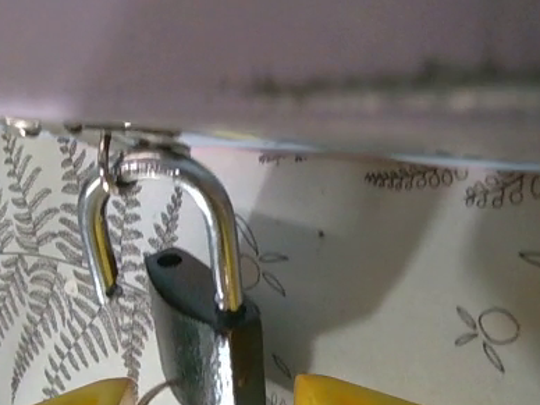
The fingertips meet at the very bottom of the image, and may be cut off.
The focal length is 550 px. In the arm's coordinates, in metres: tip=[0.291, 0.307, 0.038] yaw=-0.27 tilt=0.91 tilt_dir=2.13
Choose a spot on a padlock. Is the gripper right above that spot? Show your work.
Padlock: at (209, 330)
Going straight down, the gripper lands at: (244, 395)
Offset right in the picture ~ -0.003 m
Offset up in the picture ~ 0.013 m
Picture right, in the arm's axes = (cos(yaw), sin(yaw)) = (cos(-0.27), sin(-0.27)) = (0.964, -0.267)
Picture up, in the arm's axes = (-sin(yaw), cos(yaw)) = (0.267, 0.964)
Move = offset right * picture right + offset up * picture up = -0.003 * (0.964, -0.267) + 0.013 * (0.267, 0.964) = (0.001, 0.013) m
New position = tip + move = (0.291, 0.307) + (0.001, 0.013) = (0.292, 0.320) m
Distance to move = sqrt(0.001**2 + 0.013**2) = 0.013 m
Lined up (within 0.02 m)? 0.013 < 0.02, so yes
